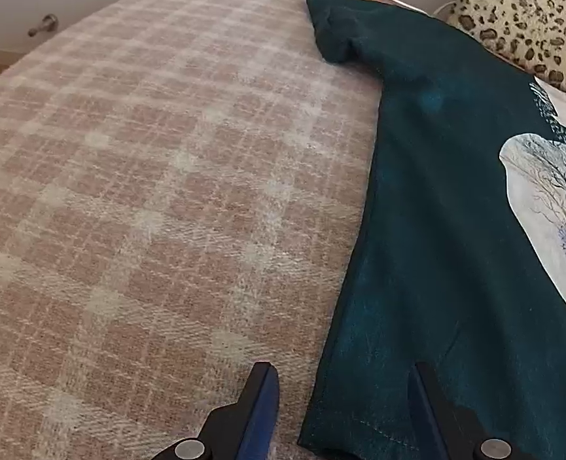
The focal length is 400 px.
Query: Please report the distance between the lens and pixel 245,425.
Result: About 3.2 inches from the camera.
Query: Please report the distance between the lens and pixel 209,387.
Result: About 4.7 inches from the camera.
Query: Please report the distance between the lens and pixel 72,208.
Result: About 6.1 inches from the camera.
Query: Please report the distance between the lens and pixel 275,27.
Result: About 12.7 inches from the camera.
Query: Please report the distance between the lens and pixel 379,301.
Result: About 5.8 inches from the camera.
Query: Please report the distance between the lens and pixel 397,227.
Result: About 6.9 inches from the camera.
